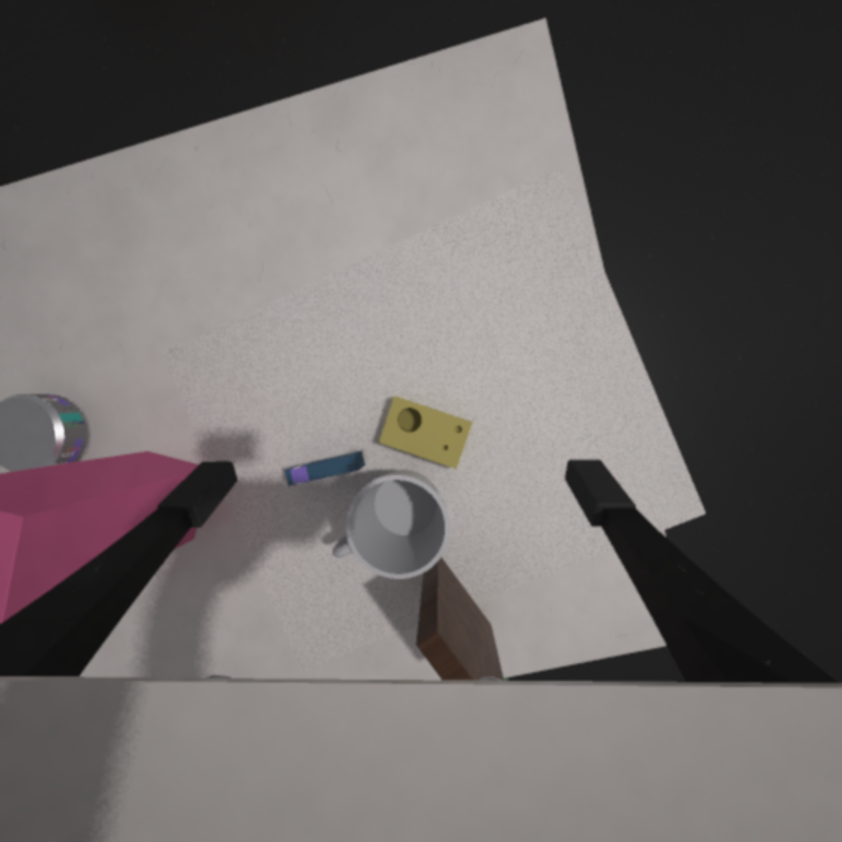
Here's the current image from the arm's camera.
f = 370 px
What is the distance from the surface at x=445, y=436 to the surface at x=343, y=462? ~4 inches
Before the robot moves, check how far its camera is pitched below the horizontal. ~86°
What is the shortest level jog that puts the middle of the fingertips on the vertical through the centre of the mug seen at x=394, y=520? ~3 inches
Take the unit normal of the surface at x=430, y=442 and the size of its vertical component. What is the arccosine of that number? ~0°
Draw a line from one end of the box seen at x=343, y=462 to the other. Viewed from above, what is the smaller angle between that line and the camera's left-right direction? ~13°
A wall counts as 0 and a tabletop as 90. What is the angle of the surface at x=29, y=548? ~0°
